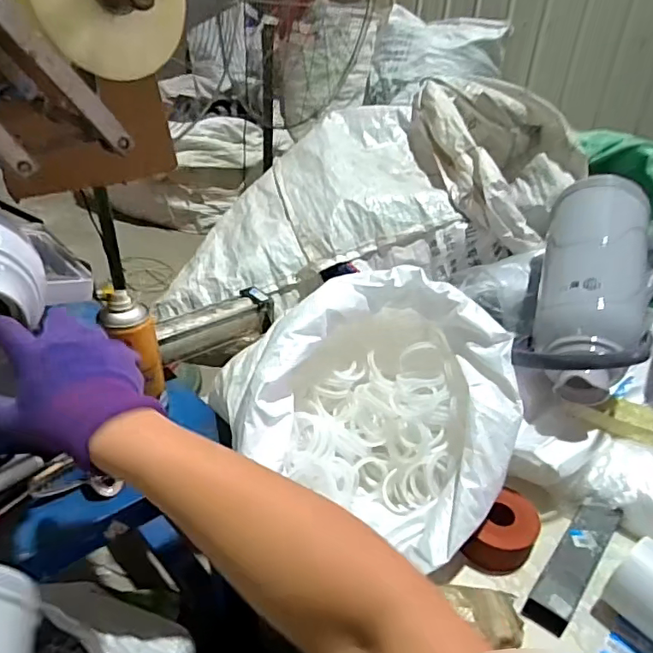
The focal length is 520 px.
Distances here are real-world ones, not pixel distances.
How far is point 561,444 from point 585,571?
163 mm

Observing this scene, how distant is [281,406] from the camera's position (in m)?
0.600

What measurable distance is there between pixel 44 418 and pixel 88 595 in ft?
2.304

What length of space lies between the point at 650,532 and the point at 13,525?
75.4cm

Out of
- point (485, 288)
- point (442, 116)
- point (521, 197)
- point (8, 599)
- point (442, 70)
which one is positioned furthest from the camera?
point (442, 70)

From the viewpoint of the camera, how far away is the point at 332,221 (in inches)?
39.14

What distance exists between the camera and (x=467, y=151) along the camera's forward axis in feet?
3.289

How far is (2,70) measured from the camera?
1.980 feet

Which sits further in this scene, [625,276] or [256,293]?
[256,293]

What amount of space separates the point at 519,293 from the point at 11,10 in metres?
0.737

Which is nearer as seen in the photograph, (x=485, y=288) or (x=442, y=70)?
(x=485, y=288)

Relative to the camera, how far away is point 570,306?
2.347 feet

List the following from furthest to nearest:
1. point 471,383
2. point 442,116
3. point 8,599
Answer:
1. point 442,116
2. point 471,383
3. point 8,599

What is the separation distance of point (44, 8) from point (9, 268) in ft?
0.709

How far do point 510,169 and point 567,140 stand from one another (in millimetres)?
151

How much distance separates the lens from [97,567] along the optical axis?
4.073ft

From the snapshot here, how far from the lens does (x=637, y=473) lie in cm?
64.7

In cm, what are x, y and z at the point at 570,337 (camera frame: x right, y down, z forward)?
(34.1, 1.6, 71.6)

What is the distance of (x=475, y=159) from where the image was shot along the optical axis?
98.4 centimetres

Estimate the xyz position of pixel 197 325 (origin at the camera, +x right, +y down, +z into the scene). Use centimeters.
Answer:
(-19.2, 0.0, 79.7)

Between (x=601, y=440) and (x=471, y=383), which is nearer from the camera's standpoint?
(x=471, y=383)

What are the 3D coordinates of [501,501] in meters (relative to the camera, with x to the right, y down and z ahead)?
(0.221, 0.221, 0.638)

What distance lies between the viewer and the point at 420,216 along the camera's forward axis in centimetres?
99.2
